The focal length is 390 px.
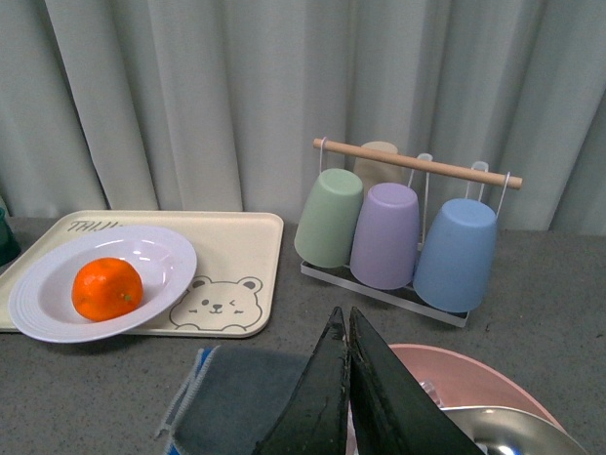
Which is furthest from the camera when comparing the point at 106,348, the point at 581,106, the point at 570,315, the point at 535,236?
the point at 535,236

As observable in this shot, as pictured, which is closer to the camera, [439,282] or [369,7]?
[439,282]

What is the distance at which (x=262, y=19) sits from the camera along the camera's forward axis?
507 millimetres

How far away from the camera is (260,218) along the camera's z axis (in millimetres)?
679

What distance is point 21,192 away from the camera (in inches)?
27.16

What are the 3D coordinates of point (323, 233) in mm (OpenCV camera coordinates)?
(25, 8, 466)

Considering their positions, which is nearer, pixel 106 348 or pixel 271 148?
pixel 106 348

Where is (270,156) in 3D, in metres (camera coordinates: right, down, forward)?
(-0.051, -0.112, 0.618)

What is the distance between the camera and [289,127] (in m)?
0.580

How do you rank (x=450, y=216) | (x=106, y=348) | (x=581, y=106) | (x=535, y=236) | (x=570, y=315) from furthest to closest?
(x=535, y=236)
(x=581, y=106)
(x=570, y=315)
(x=106, y=348)
(x=450, y=216)

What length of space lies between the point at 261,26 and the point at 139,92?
0.702ft

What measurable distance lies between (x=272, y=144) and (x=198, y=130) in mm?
114

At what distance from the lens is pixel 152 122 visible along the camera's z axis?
60.8cm

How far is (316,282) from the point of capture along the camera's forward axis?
1.786ft

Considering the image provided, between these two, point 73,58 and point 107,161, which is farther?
point 107,161

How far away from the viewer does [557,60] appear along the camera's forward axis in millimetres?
543

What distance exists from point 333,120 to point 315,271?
0.739 feet

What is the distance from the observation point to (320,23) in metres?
0.499

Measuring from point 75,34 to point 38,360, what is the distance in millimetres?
406

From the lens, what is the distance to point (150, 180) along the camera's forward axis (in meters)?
0.663

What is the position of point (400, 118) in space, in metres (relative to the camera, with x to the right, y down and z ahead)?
(0.144, -0.160, 0.572)

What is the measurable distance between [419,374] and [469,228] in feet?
0.493

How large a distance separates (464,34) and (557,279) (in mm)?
371
